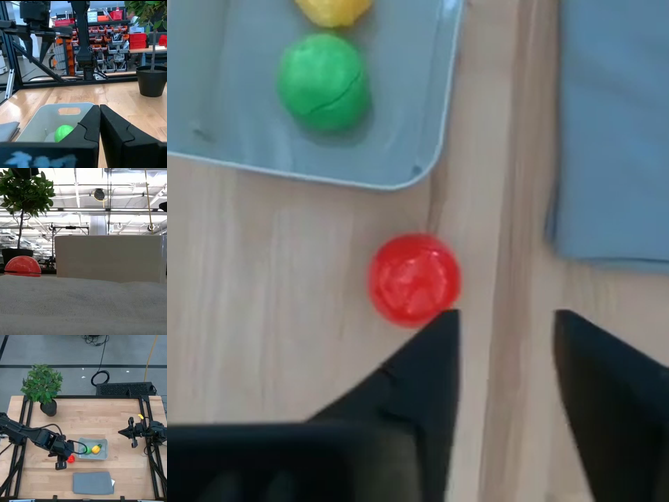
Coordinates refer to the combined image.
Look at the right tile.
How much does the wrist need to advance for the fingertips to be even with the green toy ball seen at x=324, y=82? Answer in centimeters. 15.0 cm
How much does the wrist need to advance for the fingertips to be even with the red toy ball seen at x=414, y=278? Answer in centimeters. 13.1 cm
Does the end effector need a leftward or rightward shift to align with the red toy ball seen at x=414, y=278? left
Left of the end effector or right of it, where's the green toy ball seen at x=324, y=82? left
